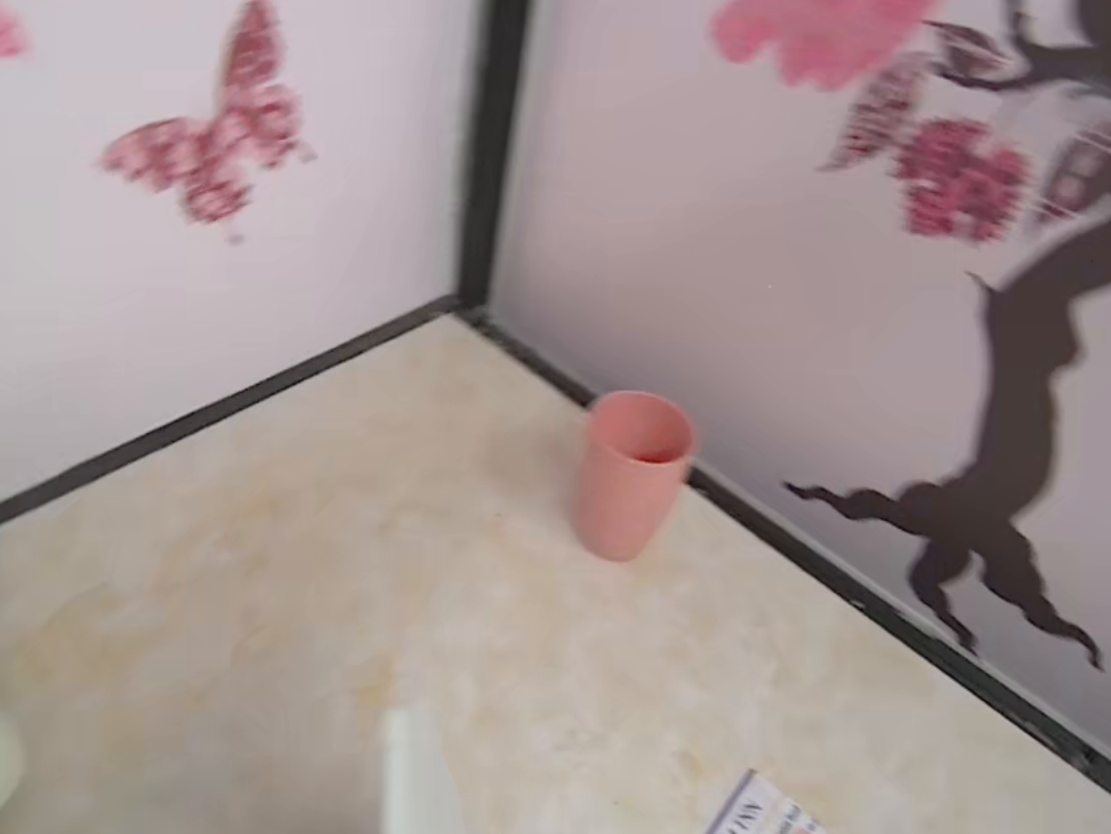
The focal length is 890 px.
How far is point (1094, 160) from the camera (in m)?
0.535
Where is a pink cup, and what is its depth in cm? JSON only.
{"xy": [642, 438], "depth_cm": 67.0}
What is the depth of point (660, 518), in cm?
65.7
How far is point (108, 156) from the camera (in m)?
0.630
